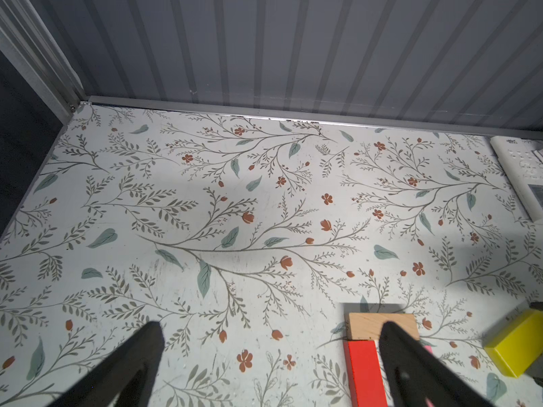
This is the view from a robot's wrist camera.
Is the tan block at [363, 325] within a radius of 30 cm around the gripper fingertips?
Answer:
Yes.
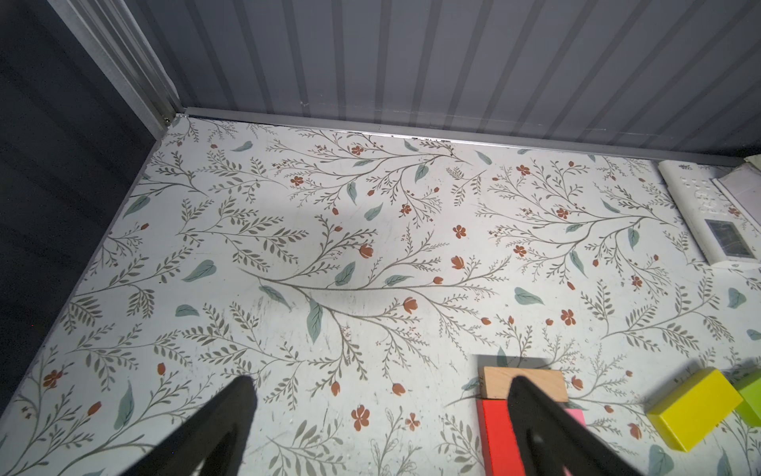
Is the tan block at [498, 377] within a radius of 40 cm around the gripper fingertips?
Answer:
Yes.
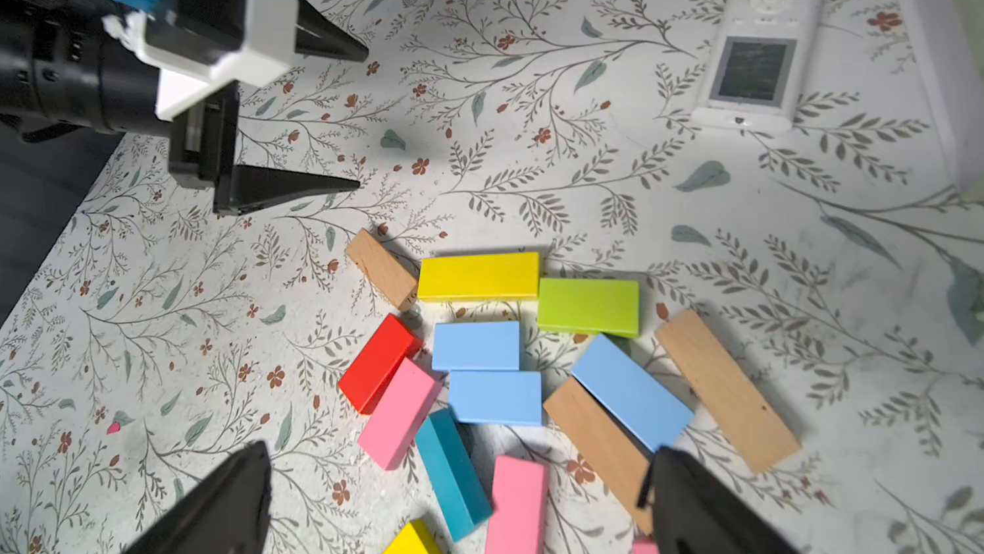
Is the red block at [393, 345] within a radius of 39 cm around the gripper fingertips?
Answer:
Yes.
